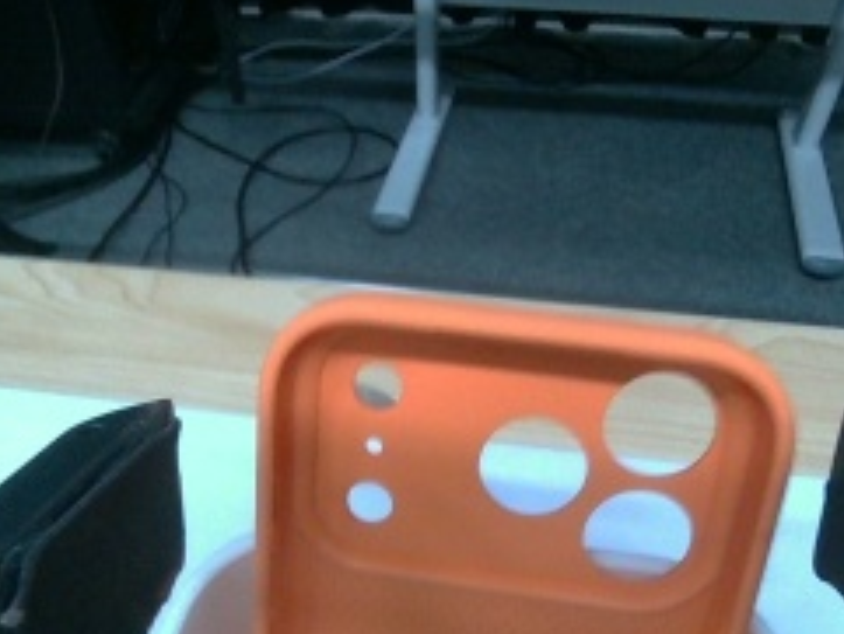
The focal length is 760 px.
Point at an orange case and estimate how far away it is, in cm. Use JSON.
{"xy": [523, 562], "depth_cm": 12.5}
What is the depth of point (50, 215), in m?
1.428
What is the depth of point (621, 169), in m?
1.483
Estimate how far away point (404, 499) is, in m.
0.125
